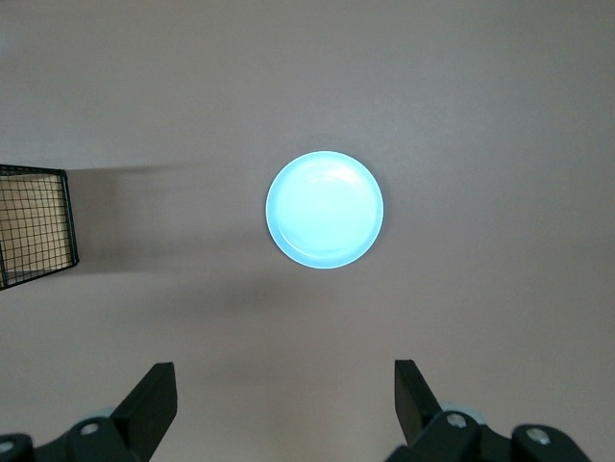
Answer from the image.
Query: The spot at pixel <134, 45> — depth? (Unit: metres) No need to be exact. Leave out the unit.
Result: 0.57
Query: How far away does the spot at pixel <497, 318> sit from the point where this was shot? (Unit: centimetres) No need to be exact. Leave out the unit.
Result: 62
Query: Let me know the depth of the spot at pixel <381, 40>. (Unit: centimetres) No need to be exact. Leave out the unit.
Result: 57
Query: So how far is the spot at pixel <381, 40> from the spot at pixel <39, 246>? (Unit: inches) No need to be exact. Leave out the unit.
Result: 24
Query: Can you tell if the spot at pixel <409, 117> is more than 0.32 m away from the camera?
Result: Yes.
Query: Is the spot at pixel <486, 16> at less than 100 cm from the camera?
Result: Yes.
